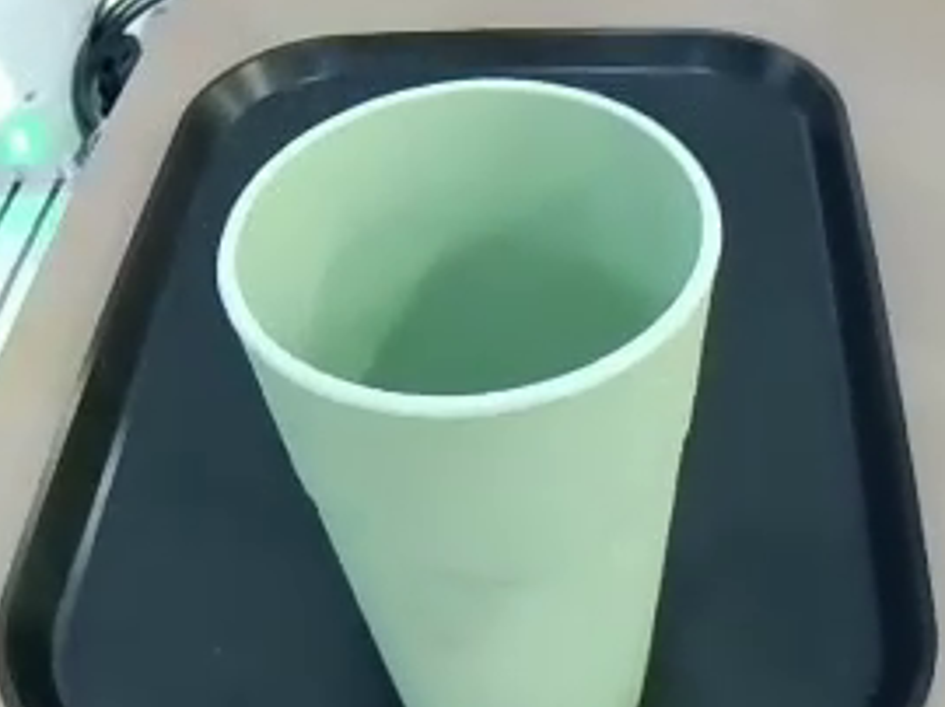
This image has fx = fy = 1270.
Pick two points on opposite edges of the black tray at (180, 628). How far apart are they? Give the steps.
Physical size ≈ 26.1 cm
Opposite edges: (71, 427), (904, 427)
Size in the image = 904 - 71 = 833 px
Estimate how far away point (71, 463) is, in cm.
38.1
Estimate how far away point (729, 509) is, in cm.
36.8
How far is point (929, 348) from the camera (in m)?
0.406
